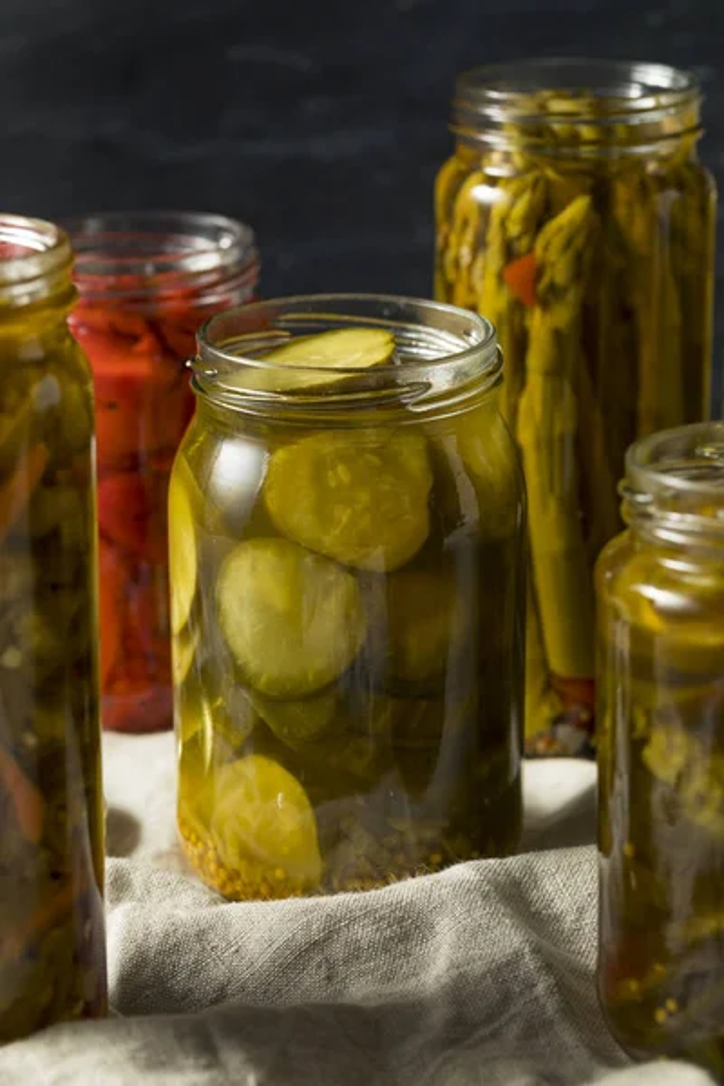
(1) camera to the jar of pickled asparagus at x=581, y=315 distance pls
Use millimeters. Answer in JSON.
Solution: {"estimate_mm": 738}
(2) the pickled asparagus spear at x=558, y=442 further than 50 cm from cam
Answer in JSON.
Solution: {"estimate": true}
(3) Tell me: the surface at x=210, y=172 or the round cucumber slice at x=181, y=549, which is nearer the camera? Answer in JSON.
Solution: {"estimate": "round cucumber slice at x=181, y=549"}
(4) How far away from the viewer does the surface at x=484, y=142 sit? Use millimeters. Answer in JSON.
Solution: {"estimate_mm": 751}
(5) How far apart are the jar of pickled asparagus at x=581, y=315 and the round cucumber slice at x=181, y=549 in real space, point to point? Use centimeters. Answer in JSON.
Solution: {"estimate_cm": 12.4}
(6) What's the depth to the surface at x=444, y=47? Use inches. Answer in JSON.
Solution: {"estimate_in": 38.6}
